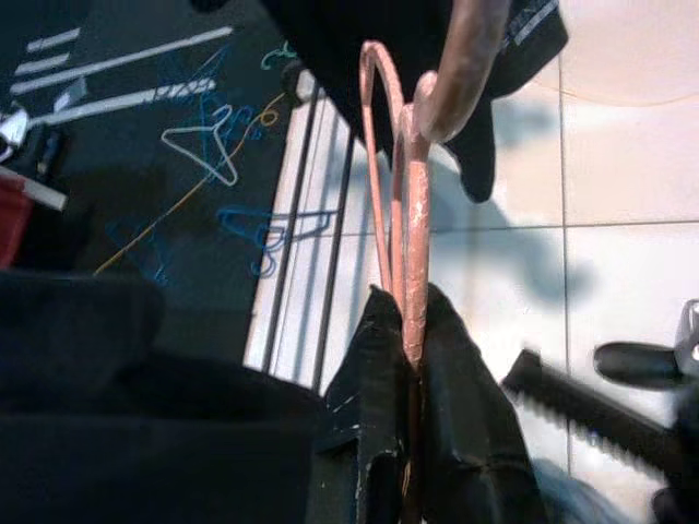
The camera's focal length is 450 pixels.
distance from camera to pixel x=345, y=183	97.8 centimeters.
pixel x=232, y=233 depth estimate	105.6 centimeters.
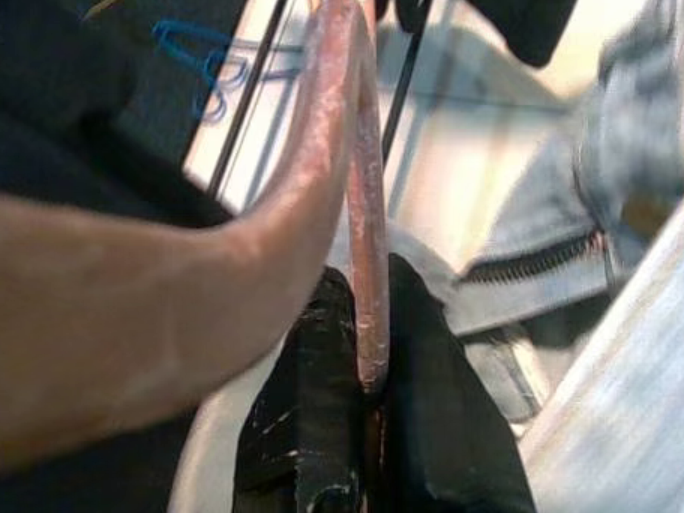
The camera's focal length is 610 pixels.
distance from camera to pixel x=476, y=93	88.4 centimeters.
pixel x=432, y=384 depth estimate	6.9 centimeters.
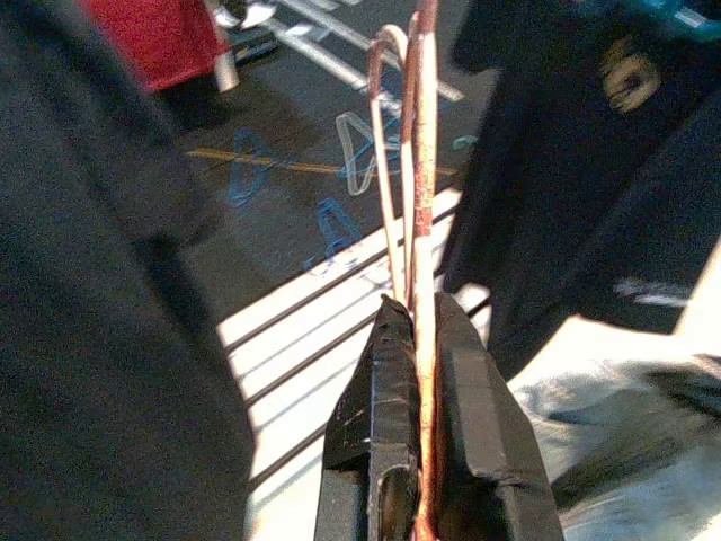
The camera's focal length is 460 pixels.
distance from camera to pixel x=363, y=284	100.2 centimeters.
pixel x=367, y=435 depth estimate	6.5 centimeters.
